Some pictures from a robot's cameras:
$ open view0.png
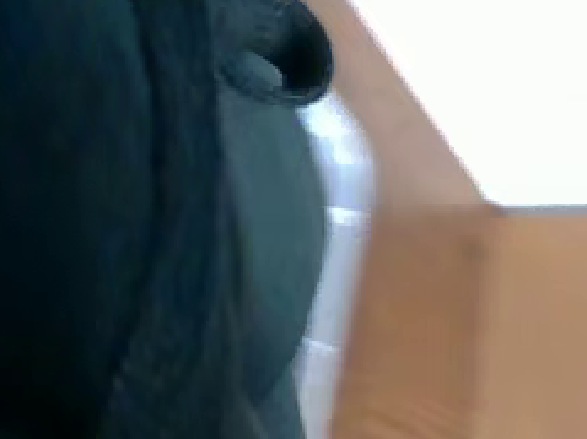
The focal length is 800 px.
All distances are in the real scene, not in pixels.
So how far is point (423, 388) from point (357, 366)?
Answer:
14.4cm
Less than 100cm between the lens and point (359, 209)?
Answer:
yes
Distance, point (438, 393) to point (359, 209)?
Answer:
24.1cm
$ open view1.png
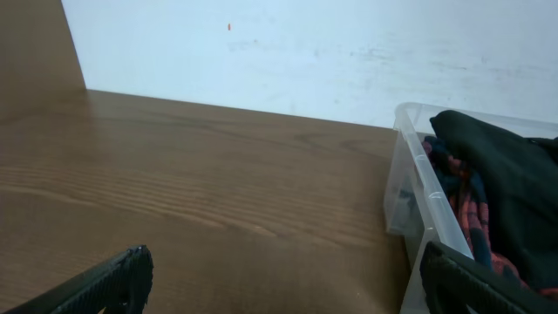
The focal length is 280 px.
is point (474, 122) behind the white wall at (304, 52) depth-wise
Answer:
no
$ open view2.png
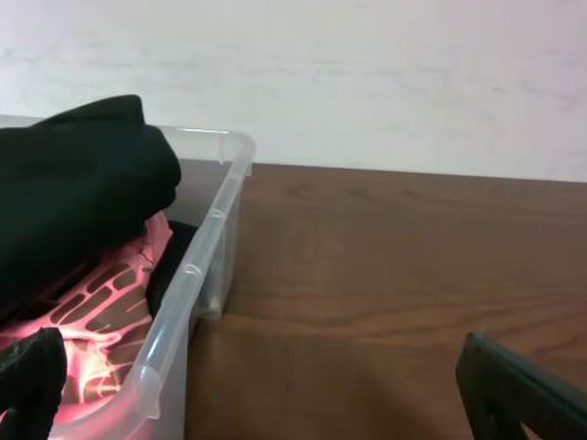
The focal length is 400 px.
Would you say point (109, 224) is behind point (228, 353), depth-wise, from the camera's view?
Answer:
no
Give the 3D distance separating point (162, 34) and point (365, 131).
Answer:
31.4cm
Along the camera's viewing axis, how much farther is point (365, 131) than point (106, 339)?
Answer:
39.4cm
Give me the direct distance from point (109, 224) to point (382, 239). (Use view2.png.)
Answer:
31.4cm
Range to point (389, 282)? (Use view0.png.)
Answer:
74.8cm
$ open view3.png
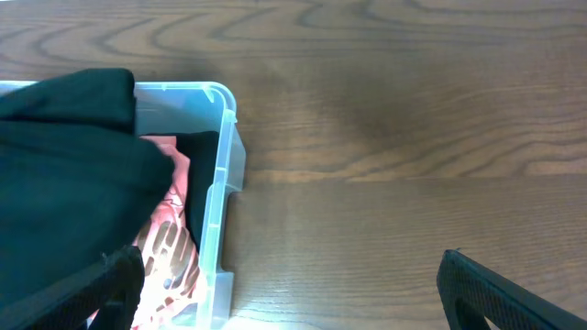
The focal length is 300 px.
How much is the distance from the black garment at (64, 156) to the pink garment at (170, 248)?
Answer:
13.3cm
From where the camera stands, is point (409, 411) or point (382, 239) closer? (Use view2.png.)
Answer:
point (409, 411)
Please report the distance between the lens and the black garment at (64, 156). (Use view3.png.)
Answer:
28.1cm
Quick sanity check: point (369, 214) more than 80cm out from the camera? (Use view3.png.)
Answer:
no
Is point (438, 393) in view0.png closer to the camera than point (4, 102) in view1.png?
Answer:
no
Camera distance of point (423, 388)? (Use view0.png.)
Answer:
80.5cm
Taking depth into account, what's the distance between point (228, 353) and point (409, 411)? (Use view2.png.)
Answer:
13.4cm
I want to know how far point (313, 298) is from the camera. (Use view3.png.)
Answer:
35.7cm
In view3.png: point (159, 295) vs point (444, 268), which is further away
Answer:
point (159, 295)
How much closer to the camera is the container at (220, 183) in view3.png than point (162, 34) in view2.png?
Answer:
24.9cm
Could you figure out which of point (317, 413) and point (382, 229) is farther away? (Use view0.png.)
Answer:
point (382, 229)
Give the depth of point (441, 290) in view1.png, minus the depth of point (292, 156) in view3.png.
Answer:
-32.3cm
